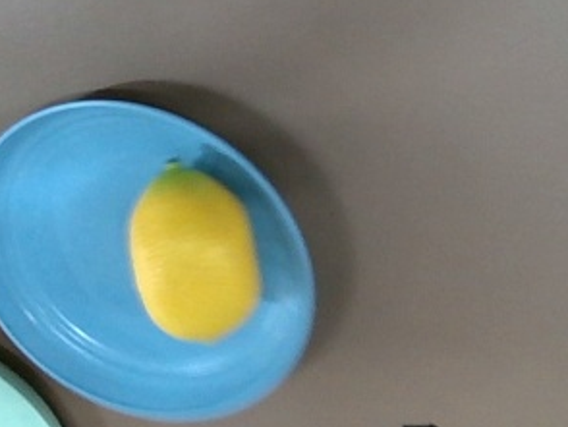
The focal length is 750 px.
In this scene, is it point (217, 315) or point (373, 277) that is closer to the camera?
point (217, 315)

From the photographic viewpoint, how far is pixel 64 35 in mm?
370

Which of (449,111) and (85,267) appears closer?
(449,111)

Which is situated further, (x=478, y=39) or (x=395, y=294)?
(x=395, y=294)

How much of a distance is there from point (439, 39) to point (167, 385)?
25.0cm

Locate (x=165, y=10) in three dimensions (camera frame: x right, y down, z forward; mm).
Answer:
(-58, -98, 353)

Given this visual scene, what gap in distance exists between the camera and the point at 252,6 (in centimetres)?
34.3

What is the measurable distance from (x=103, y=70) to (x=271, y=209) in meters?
0.111

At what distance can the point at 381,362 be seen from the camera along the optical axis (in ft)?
1.385

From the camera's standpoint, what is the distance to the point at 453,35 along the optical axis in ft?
1.086

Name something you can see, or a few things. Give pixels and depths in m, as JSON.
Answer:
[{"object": "lemon", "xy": [192, 252], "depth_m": 0.335}, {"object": "blue plate", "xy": [53, 259], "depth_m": 0.428}]

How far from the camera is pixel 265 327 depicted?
1.339 ft

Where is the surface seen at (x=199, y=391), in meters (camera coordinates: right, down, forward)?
(-0.049, 0.102, 0.436)

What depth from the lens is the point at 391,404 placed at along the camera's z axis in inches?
17.10

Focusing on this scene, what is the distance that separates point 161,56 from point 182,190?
0.071 meters

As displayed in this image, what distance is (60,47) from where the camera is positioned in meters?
0.373

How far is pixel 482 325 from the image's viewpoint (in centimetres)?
39.7

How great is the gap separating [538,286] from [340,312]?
0.101 meters
